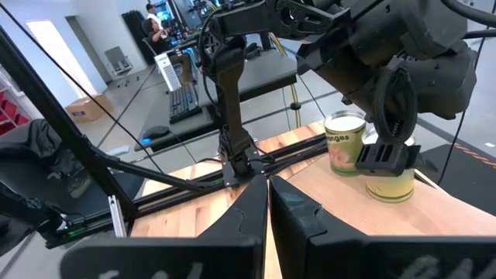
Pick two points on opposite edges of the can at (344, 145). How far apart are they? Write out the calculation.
Physical span: about 11.5 cm
Endpoints: (344, 110), (344, 175)
Span in pixels = 175 - 110 = 65 px
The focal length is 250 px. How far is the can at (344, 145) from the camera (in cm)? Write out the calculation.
Distance = focal length * physical span / span in pixels = 250 * 11.5 / 65 = 44.2 cm
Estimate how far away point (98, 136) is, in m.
3.652
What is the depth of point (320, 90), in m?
2.917
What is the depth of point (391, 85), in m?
0.267
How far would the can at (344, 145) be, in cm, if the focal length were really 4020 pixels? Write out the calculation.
Distance = focal length * physical span / span in pixels = 4020 * 11.5 / 65 = 711.2 cm
